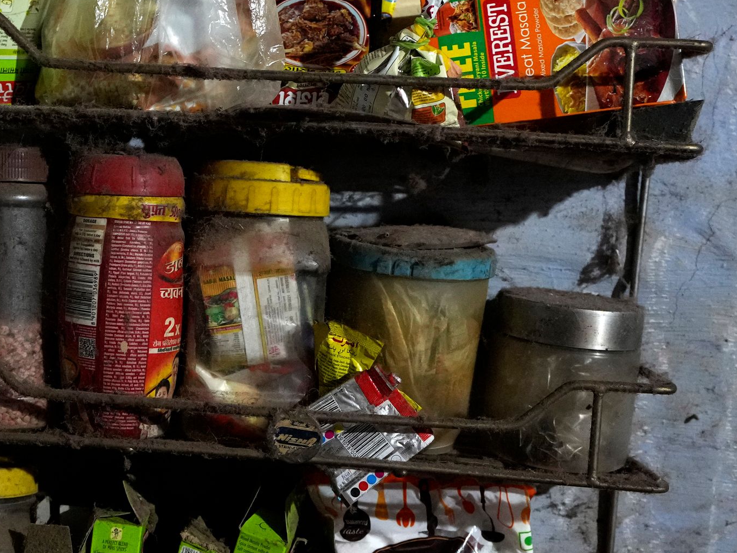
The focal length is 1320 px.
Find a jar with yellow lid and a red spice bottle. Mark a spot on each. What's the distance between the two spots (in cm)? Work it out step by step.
Jar with yellow lid: at (254, 288), depth ≈ 82.2 cm
Red spice bottle: at (125, 282), depth ≈ 80.0 cm
Offset across the image ≈ 7.9 cm
Depth offset = 82.2 − 80.0 = 2.2 cm
Distance = √(offset across the image² + depth offset²) = √(7.9² + 2.2²) = 8.2 cm
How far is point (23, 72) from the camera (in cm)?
83.4
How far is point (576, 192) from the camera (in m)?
0.954
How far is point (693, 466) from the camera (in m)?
0.951
